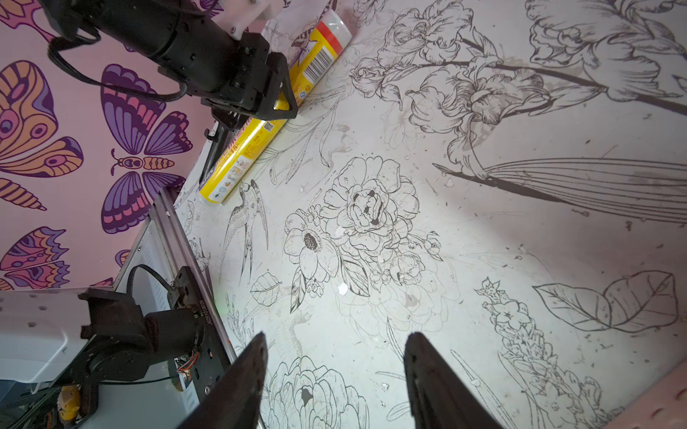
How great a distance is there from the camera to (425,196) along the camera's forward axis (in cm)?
22.7

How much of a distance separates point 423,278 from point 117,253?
0.689 m

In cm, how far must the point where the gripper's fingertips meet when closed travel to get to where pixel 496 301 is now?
15.1

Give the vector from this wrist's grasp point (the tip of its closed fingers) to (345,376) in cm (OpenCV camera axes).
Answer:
(0.8, 10.4, 14.4)

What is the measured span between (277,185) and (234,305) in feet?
0.567

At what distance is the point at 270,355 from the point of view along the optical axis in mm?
296

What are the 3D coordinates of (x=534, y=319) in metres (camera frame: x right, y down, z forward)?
(0.140, 0.072, 0.171)

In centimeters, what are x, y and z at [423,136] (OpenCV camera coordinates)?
(8.5, -6.8, 23.7)

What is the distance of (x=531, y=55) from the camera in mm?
199

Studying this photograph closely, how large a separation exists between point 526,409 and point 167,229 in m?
0.581

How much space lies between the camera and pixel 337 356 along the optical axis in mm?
247

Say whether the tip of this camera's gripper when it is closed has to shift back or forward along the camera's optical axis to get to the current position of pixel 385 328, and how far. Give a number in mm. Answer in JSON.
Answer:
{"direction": "forward", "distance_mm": 131}

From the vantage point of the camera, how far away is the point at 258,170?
0.366m

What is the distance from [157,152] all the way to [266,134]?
1.041 feet

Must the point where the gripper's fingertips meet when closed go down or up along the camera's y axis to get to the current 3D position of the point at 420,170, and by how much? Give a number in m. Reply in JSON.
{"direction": "up", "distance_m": 0.086}

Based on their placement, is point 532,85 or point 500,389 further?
point 532,85

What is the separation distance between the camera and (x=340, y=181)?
28.1cm

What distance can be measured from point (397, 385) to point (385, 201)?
0.156m

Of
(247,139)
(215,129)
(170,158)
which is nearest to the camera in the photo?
(247,139)

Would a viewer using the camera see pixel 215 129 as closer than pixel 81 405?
Yes

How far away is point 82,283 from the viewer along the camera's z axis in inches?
21.89

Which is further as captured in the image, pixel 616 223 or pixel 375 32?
pixel 375 32

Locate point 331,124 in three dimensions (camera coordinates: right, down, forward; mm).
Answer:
(-7, -100, 303)

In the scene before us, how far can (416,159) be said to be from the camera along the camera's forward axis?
0.777ft

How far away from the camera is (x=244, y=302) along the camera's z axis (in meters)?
0.336

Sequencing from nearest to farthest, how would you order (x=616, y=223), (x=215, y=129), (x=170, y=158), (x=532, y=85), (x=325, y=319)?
1. (x=616, y=223)
2. (x=532, y=85)
3. (x=325, y=319)
4. (x=215, y=129)
5. (x=170, y=158)

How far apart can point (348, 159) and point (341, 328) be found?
0.172 m
